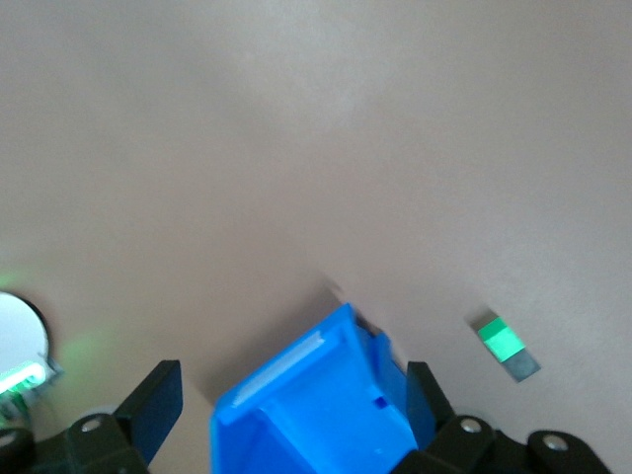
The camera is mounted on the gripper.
depth from camera for the bin at (296, 371)
In centimetres, please.
Answer: 48.4
What is the distance between the camera and the green cube at (499, 341)? In centimetres, please.
Answer: 50.2
Let me know the depth of the black cube at (525, 367). In centimetres, please.
Answer: 50.3
I'm trying to tell which is farther from the camera, the spot at (528, 48) or the spot at (416, 352).
Answer: spot at (416, 352)
How far into the scene is the spot at (86, 215), counting from the camera? In centimetres, please.
Answer: 58.6
Estimate the distance from the camera to the spot at (470, 33). In centimetres, please.
Answer: 44.6
